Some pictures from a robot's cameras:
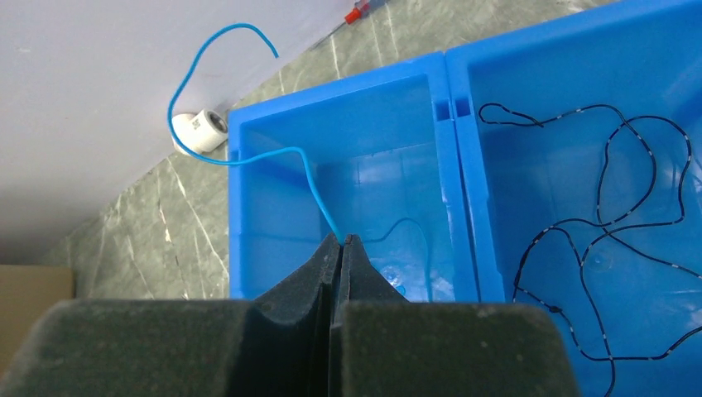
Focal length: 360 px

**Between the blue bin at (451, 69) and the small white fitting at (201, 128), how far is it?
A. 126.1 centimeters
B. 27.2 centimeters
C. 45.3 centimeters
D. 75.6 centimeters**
B

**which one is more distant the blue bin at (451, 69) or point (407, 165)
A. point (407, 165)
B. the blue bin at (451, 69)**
A

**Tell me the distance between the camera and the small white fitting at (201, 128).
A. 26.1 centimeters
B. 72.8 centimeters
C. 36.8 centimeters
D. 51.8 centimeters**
C

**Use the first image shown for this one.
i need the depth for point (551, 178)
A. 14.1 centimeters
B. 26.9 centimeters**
B

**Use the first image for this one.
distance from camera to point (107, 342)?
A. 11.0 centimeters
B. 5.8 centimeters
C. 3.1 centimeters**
C

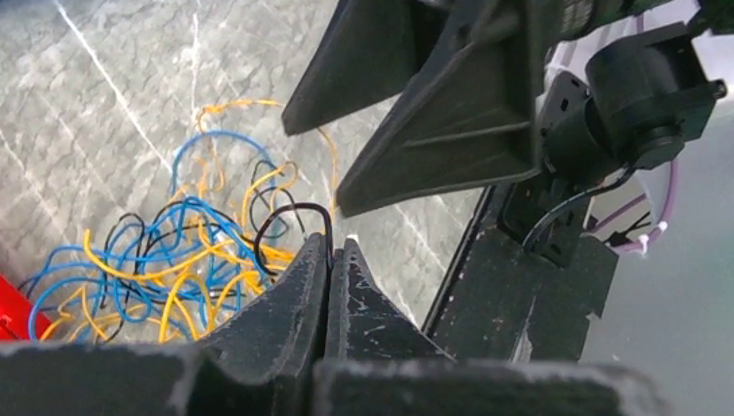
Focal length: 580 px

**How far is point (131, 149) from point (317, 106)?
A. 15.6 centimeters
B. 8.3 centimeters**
A

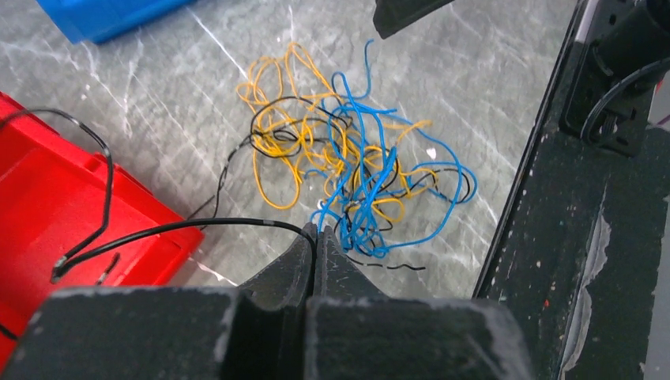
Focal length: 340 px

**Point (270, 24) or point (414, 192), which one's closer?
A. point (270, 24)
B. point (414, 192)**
B

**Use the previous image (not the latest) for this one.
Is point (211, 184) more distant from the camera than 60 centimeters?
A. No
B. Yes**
A

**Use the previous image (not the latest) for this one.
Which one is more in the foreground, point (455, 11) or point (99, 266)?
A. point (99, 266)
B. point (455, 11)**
B

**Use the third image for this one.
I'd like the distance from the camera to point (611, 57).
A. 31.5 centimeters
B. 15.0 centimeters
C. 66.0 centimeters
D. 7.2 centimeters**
A

